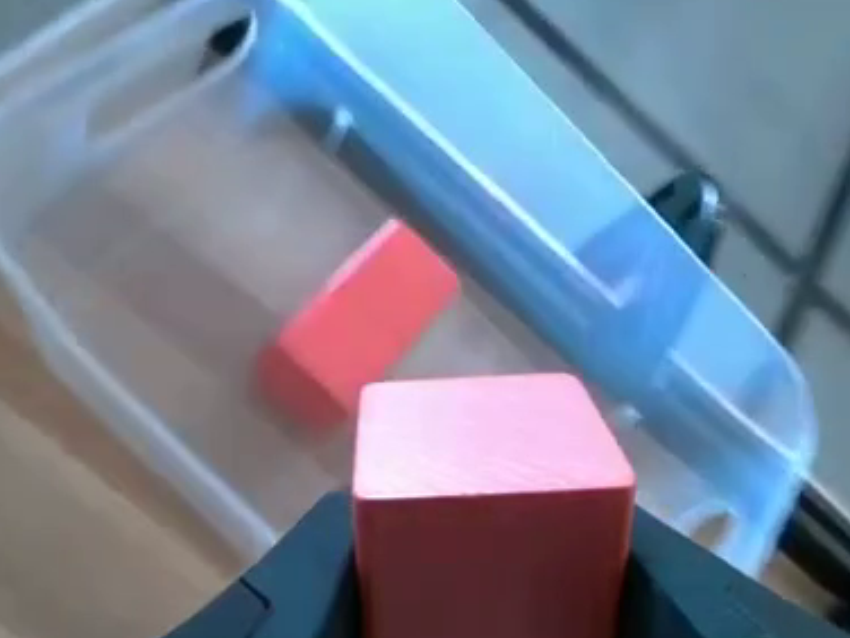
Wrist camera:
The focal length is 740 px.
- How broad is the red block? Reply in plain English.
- About 3.0 centimetres, judging by the image.
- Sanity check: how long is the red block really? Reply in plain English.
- I make the red block about 6.9 centimetres.
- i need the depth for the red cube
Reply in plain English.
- Around 7.8 centimetres.
